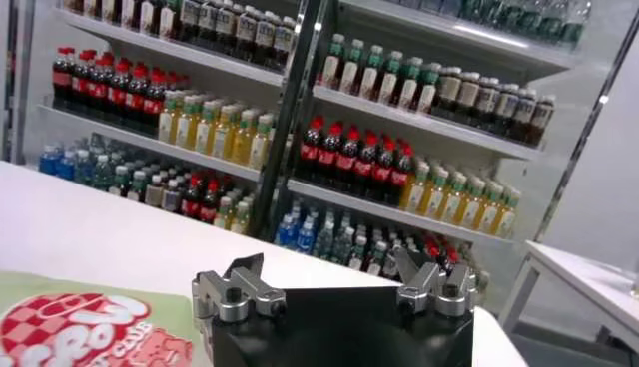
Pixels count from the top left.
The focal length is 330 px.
[request] Estimate depth: the spot at [323, 140]. Measure in m. Leave out the unit.
[reply] 1.27
[request] i need the depth for the spot at [87, 148]
Measure in m. Leave out the unit.
[reply] 1.42
[request] The spot at [178, 62] or the spot at [338, 131]: which one is farther away from the camera?
[reply] spot at [178, 62]
